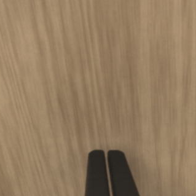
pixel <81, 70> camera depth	10.6 cm
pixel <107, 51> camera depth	10.4 cm
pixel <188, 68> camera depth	11.1 cm
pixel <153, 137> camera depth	12.3 cm
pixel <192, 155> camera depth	12.9 cm
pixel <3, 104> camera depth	10.8 cm
